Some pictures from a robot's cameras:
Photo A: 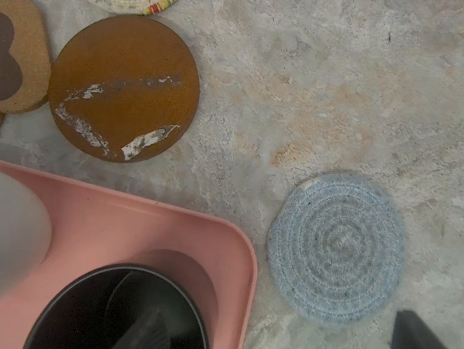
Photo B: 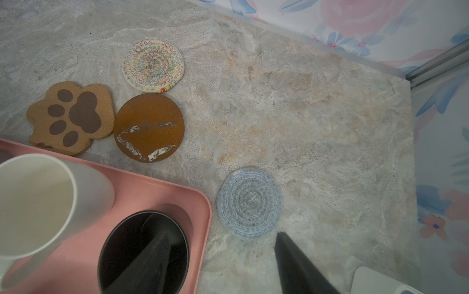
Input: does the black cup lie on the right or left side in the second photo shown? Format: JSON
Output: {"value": "left"}
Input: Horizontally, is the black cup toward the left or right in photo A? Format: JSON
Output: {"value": "left"}
